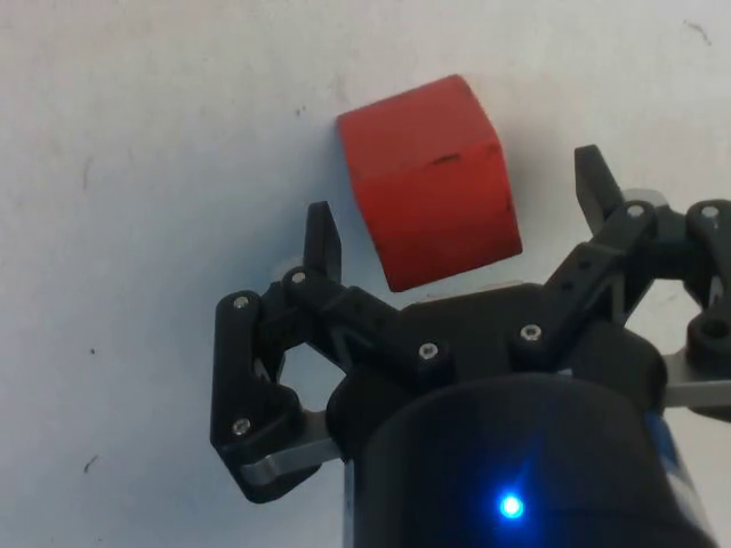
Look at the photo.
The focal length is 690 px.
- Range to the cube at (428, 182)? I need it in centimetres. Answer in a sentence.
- The depth of the cube at (428, 182) is 21.7 centimetres.
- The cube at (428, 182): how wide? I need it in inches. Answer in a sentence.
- The physical width of the cube at (428, 182) comes out to 1.9 inches.
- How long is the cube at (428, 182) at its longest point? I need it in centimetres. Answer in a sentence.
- Physically, the cube at (428, 182) is about 6.7 centimetres in length.
